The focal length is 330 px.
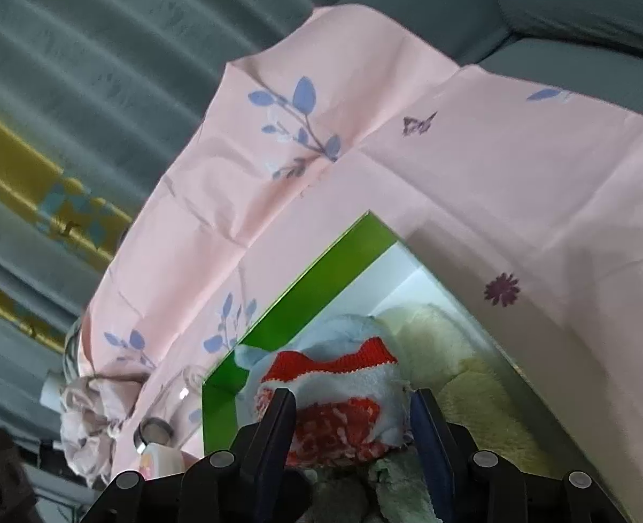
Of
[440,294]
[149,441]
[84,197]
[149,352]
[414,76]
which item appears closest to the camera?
[440,294]

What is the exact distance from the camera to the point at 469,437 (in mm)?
79

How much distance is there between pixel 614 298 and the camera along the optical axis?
136 mm

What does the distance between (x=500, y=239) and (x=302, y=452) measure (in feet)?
0.660

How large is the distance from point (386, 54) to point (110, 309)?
0.715 m

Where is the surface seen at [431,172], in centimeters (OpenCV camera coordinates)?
(11.1, -9.6, 32.2)

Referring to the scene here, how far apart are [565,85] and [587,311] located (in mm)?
297

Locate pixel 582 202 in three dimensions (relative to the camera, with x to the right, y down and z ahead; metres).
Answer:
(0.189, -0.052, 0.185)

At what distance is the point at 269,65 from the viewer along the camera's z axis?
0.473 m

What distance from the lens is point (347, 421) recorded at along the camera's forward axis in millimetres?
112

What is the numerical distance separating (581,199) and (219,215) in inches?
20.28

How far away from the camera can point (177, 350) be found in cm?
55.4

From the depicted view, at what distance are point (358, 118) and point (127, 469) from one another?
2.522 feet

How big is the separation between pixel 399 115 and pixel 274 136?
18.7 centimetres

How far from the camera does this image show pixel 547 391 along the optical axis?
13.9 centimetres

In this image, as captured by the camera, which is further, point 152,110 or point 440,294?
point 152,110

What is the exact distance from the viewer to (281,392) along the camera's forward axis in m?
0.111

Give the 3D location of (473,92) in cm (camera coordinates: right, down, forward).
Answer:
(19.1, -23.3, 36.5)

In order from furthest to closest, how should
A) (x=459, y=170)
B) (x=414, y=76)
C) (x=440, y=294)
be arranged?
(x=414, y=76) → (x=459, y=170) → (x=440, y=294)

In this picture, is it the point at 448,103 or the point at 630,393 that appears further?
the point at 448,103

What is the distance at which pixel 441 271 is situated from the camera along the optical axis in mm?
240

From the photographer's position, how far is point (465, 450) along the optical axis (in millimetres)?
73

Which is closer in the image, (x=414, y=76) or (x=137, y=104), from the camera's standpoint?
(x=414, y=76)
